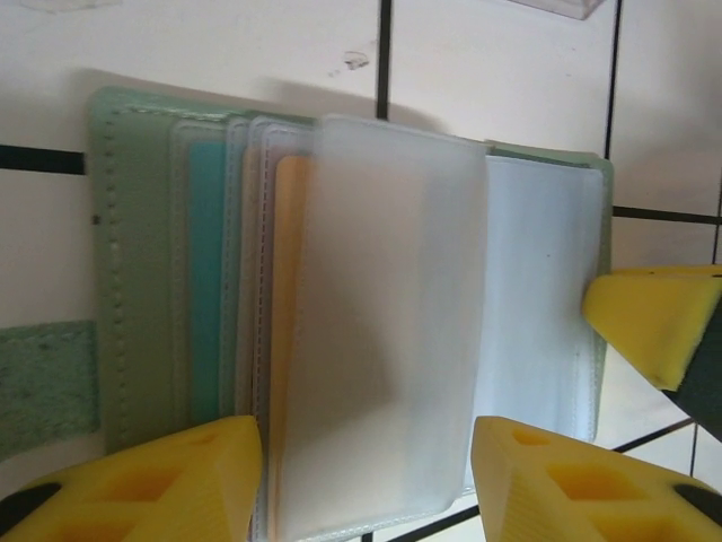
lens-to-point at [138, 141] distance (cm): 8
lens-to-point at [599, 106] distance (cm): 16
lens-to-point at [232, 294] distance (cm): 9
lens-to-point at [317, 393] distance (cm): 10
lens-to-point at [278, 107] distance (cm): 10
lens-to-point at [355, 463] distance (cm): 10
